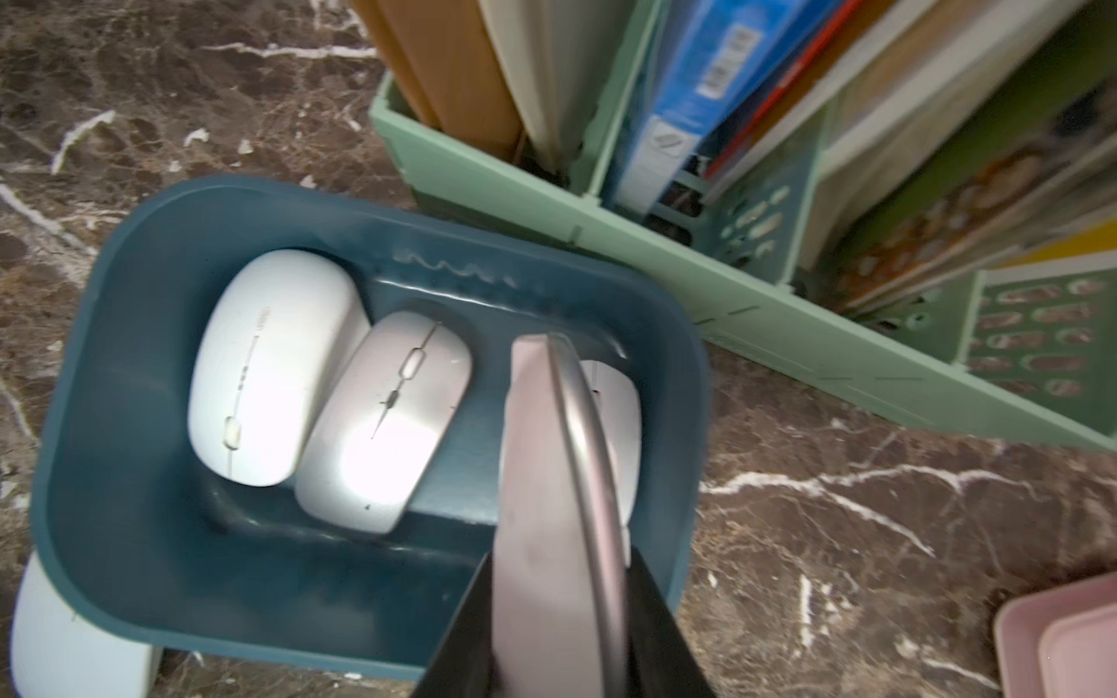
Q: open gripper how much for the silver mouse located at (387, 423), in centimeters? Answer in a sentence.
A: The span of the silver mouse located at (387, 423) from edge to edge is 5.7 centimeters.
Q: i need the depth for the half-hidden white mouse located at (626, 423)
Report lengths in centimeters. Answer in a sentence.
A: Seen from the camera, the half-hidden white mouse located at (626, 423) lies at a depth of 20.2 centimeters.
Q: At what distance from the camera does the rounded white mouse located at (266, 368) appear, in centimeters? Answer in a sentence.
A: Relative to the camera, the rounded white mouse located at (266, 368) sits at a depth of 18.1 centimeters.
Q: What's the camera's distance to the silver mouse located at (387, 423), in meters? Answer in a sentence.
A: Relative to the camera, the silver mouse located at (387, 423) sits at a depth of 0.191 meters.
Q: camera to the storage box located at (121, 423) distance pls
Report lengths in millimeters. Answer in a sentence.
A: The camera is separated from the storage box located at (121, 423) by 153 millimeters.
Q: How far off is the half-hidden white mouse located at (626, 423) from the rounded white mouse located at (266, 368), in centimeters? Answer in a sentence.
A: From the rounded white mouse located at (266, 368) to the half-hidden white mouse located at (626, 423) it is 17.4 centimeters.
